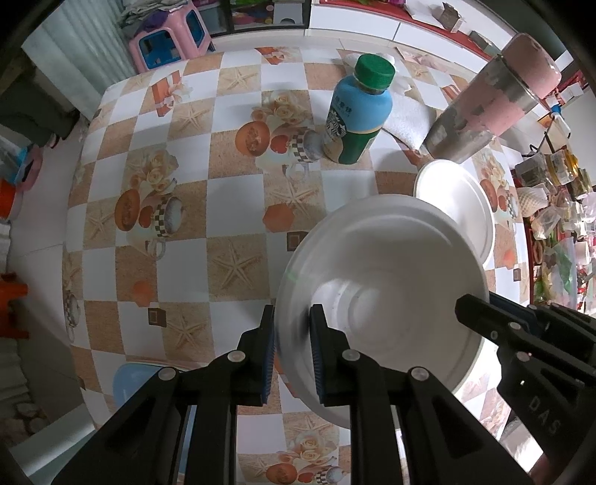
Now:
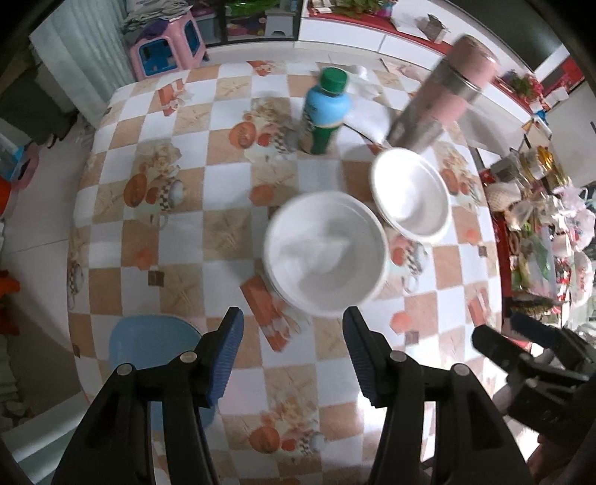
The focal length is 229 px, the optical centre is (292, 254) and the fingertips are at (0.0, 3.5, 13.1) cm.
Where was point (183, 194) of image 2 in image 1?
[181, 215]
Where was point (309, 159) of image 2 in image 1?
[336, 169]
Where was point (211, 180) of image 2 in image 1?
[215, 197]
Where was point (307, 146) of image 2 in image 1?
[334, 153]
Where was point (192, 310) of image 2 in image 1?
[200, 355]
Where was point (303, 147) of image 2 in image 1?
[329, 154]
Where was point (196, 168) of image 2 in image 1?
[196, 182]
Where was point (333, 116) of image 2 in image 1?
[374, 120]
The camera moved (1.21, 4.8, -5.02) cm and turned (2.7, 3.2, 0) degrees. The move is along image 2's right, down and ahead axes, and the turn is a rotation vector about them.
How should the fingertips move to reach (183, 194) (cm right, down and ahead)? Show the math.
In image 1: (181, 215)
Lens distortion: too large to triangulate
Depth ~ 27.0 cm
Right of the camera ~ -14.4 cm
Down from the camera ~ -8.0 cm
From the fingertips = (right, down, depth) - fingertips = (-14.4, -8.0, 27.0) - (0.0, 3.5, 13.1) = (-14.4, -11.5, 13.9) cm
Is that point where the fingertips would close? no
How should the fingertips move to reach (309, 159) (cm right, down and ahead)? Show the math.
In image 1: (336, 169)
Lens distortion: too large to triangulate
Depth ~ 29.5 cm
Right of the camera ~ 2.3 cm
Down from the camera ~ -13.1 cm
From the fingertips = (right, down, depth) - fingertips = (2.3, -13.1, 29.5) - (0.0, 3.5, 13.1) = (2.3, -16.6, 16.4) cm
Is that point where the fingertips would close? no
